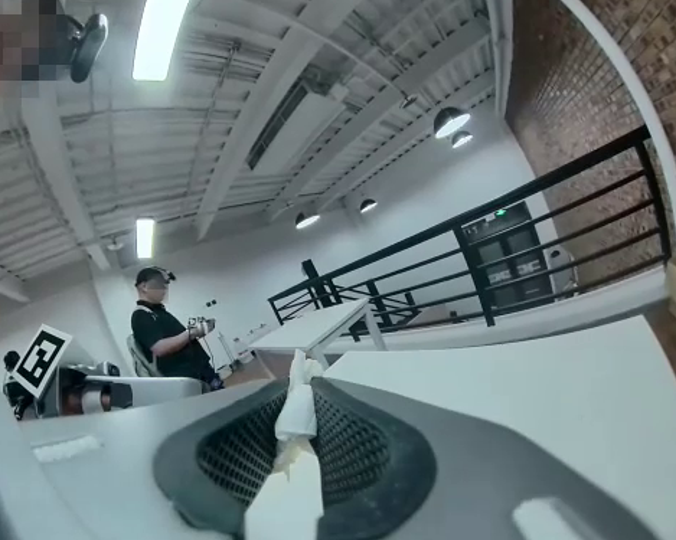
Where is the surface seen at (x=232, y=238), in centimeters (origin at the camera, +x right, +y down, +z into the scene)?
(-212.8, -65.9, 406.6)

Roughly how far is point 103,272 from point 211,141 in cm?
267.0

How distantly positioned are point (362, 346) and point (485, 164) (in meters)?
4.49

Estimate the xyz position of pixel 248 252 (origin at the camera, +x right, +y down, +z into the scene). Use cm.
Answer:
(-184.3, -36.6, 424.0)

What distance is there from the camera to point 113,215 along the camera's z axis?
1.84 metres

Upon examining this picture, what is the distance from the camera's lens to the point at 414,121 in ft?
12.15

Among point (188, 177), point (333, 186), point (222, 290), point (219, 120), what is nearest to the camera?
point (219, 120)

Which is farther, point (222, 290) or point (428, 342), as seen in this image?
point (222, 290)

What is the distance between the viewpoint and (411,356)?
0.55 meters

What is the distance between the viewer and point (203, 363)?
1174 mm

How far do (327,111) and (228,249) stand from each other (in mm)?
3127

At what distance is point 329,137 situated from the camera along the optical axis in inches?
123.51

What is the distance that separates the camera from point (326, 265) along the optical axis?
218.32 inches

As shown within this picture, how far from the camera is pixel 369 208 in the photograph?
5402mm

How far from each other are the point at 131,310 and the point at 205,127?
2885 mm

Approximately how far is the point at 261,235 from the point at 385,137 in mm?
3294

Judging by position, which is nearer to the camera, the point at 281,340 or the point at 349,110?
the point at 281,340

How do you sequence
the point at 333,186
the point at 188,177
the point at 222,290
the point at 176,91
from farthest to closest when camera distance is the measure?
the point at 333,186 → the point at 222,290 → the point at 188,177 → the point at 176,91

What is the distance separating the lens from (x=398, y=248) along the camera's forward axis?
170.9 cm

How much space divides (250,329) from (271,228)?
229.7cm

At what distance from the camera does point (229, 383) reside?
9.941 ft

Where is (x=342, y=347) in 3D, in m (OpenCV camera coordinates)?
(0.061, 0.869, 2.360)
